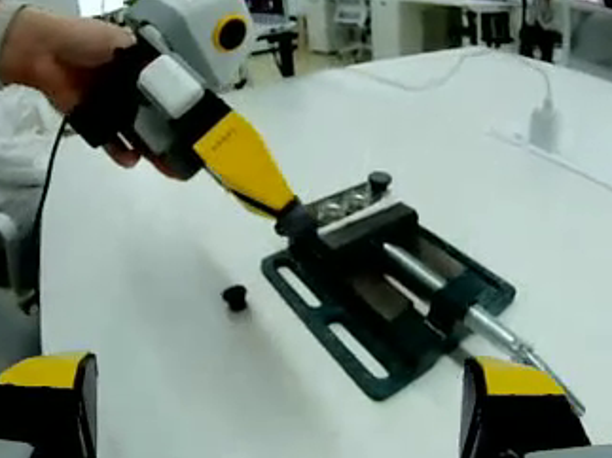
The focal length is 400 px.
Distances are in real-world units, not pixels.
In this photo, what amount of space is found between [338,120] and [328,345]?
1.335 feet

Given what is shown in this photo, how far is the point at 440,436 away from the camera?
192 mm

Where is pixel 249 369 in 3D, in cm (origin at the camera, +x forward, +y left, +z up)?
(23.8, 3.3, -8.8)

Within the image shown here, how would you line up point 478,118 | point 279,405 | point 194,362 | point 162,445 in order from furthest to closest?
point 478,118 → point 194,362 → point 279,405 → point 162,445

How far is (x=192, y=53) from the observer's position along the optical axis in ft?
0.735

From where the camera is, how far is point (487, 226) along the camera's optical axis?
1.128 feet

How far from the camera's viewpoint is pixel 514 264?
30.0cm

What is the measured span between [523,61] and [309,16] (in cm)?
413.2

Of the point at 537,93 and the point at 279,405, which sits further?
the point at 537,93

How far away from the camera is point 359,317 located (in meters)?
0.256

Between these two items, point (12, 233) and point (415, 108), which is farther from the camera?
point (12, 233)

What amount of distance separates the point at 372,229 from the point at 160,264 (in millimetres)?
177

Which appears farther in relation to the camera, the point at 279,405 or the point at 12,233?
the point at 12,233

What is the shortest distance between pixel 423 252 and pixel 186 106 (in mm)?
190

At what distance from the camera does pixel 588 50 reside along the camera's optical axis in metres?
1.509

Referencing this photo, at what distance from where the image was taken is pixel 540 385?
12.0cm

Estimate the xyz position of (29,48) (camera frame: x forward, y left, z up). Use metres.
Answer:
(0.195, 0.178, 0.112)

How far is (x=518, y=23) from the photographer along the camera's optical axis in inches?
128.89

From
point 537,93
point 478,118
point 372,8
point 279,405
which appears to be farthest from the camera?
point 372,8

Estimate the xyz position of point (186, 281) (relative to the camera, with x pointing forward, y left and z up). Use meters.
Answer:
(0.305, 0.093, -0.043)

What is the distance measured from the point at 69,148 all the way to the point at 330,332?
1.770ft

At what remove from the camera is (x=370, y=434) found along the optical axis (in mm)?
198

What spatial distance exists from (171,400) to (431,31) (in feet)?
14.024
